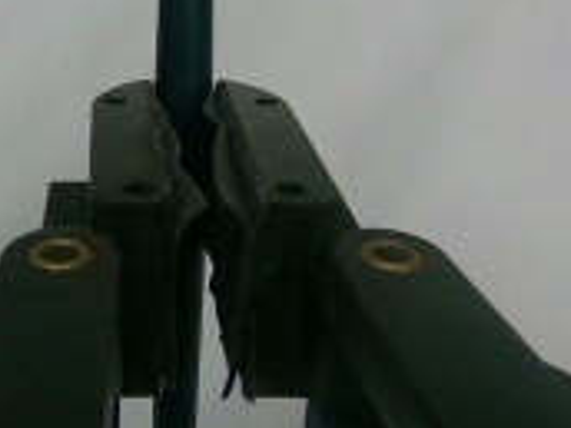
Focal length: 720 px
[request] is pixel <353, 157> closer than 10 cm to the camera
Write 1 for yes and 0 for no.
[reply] 0
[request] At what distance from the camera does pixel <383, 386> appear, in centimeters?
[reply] About 6.5 cm
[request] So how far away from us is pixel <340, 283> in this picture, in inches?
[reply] About 2.9 in
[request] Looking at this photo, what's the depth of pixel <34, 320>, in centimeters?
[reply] About 6.1 cm
